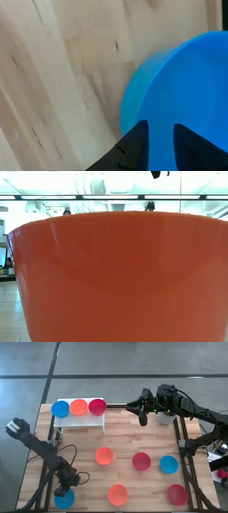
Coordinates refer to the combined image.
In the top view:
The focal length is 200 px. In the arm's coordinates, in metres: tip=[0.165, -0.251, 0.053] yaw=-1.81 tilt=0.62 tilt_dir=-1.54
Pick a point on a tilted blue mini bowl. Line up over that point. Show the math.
Tilted blue mini bowl: pixel (203, 107)
Going straight down, the gripper lands at: (127, 115)
Gap right in the picture ≈ 0.075 m
Gap up in the picture ≈ -0.004 m
Picture right, in the arm's axes = (cos(yaw), sin(yaw)) = (cos(-1.81), sin(-1.81)) = (-0.237, -0.972)
Picture up, in the arm's axes = (-sin(yaw), cos(yaw)) = (0.972, -0.237)
Move = gap right · picture right + gap up · picture up = 0.075 · (-0.237, -0.972) + (-0.004) · (0.972, -0.237) = (-0.022, -0.072) m
Goal = tip + move = (0.165, -0.251) + (-0.022, -0.072) = (0.143, -0.323) m
Distance to move = √((-0.022)² + (-0.072)²) = 0.075 m
Lined up before the move (within 0.02 m)? 0.075 ≥ 0.02, so no
